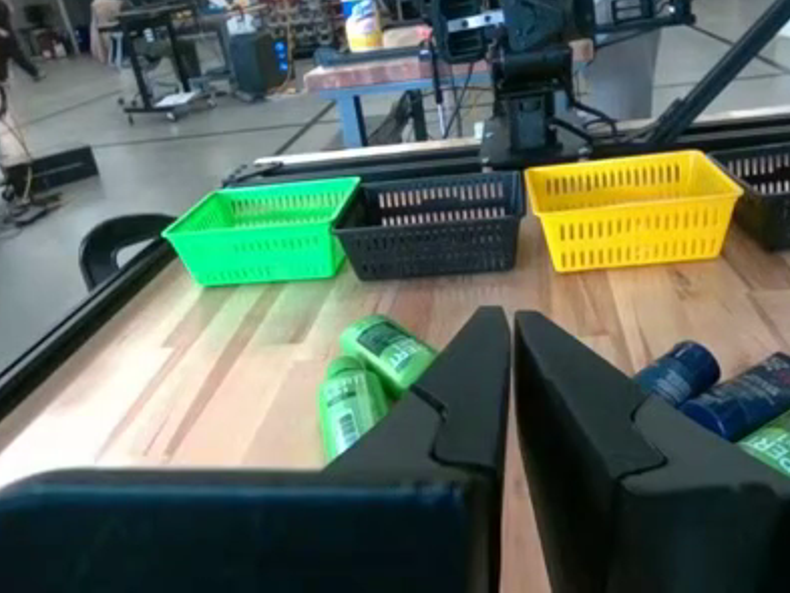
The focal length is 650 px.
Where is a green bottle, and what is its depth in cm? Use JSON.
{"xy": [352, 401], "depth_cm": 35.9}
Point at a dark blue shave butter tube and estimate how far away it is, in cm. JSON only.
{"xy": [780, 382], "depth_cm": 34.5}
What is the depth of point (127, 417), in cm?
41.6
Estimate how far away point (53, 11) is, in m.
4.789
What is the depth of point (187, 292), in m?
0.581
